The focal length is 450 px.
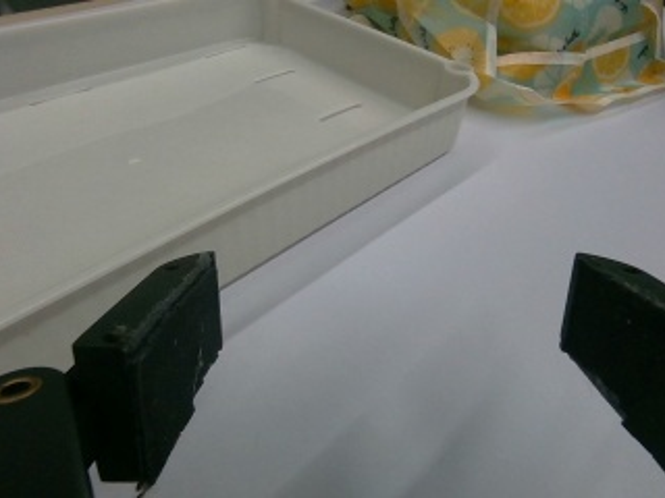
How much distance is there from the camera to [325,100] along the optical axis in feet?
0.958

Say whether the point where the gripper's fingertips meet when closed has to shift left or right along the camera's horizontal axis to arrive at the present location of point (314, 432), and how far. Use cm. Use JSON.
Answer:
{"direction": "left", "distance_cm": 2.0}

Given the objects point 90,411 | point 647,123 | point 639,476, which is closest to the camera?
point 90,411

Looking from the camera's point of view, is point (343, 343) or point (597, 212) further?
point (597, 212)

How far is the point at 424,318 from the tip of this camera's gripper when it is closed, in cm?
6.7

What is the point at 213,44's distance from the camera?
0.335 m

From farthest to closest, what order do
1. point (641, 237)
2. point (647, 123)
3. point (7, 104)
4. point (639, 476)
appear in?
point (647, 123) → point (7, 104) → point (641, 237) → point (639, 476)

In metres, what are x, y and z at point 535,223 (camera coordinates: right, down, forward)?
(0.100, -0.013, 0.217)

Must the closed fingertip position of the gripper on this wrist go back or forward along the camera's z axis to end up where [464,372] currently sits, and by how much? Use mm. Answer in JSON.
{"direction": "forward", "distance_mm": 44}

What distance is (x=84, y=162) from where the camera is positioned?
236mm

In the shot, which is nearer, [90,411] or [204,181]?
[90,411]

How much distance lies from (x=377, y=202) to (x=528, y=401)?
114mm

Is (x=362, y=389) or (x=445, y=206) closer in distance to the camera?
(x=362, y=389)

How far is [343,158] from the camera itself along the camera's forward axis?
0.189 m

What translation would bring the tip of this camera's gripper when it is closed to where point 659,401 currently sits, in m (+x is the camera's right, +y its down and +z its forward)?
(0.040, 0.018, -0.040)

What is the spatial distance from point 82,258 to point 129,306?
5.38 inches

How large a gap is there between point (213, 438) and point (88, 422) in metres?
0.079

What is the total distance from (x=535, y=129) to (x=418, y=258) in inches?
5.85

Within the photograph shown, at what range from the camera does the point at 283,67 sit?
32.3cm

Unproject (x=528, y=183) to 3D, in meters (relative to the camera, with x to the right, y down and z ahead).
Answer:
(0.107, -0.036, 0.240)

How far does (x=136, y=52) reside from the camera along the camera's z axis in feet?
0.994

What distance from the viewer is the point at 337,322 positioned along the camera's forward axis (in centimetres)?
17.1

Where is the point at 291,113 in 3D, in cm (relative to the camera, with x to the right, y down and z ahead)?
(-2.5, -8.4, 27.9)

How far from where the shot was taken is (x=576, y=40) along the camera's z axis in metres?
0.295

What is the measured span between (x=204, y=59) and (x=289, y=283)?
0.222 m

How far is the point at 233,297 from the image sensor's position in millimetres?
179

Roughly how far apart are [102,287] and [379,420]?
0.313 ft
